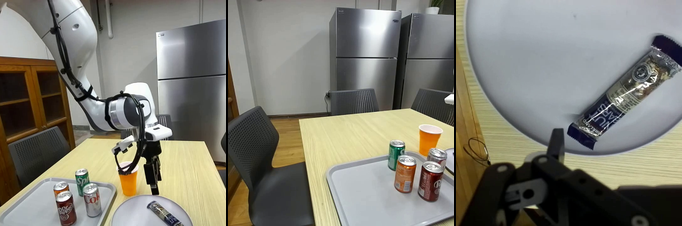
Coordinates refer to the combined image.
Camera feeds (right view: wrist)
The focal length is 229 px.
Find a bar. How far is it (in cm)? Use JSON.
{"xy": [621, 96], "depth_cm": 25.2}
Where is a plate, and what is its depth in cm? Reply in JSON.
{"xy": [530, 71], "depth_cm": 27.3}
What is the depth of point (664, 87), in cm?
25.9
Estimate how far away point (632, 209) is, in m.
0.074
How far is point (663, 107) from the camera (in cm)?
26.9
